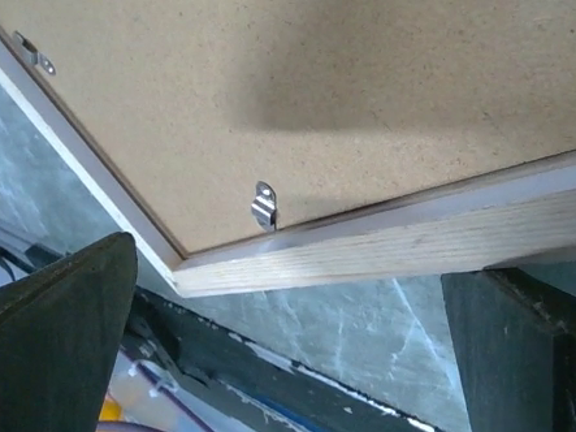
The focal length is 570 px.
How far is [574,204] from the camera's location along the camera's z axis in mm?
101

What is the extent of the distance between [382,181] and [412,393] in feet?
0.377

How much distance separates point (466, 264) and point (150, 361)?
376 millimetres

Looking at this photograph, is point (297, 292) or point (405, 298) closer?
point (405, 298)

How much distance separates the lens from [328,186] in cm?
15.8

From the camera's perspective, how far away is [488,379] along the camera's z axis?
11.1 centimetres

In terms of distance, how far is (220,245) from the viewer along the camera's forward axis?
229 millimetres

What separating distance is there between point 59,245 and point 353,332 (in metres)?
0.316

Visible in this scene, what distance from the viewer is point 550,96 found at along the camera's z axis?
0.318ft

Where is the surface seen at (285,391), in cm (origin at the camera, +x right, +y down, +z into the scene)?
(-0.1, 9.6, 32.1)

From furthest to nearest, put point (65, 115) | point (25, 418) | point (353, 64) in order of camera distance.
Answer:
point (65, 115) > point (353, 64) > point (25, 418)

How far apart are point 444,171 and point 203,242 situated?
134 mm

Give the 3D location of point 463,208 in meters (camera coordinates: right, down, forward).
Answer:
(0.038, -0.002, 0.120)

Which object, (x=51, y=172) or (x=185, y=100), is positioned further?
(x=51, y=172)

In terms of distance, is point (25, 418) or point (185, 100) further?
point (185, 100)

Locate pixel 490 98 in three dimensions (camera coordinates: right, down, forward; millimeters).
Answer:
(39, -22, 105)

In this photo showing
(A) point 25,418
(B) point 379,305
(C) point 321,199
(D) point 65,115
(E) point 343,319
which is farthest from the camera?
(D) point 65,115

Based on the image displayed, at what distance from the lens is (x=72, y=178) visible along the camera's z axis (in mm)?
329

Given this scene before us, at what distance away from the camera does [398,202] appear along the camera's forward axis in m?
0.141

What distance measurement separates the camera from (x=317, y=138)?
146mm

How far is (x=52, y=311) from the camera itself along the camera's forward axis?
0.104 m

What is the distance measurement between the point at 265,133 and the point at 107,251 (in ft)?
0.181

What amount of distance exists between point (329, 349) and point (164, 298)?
0.152 metres
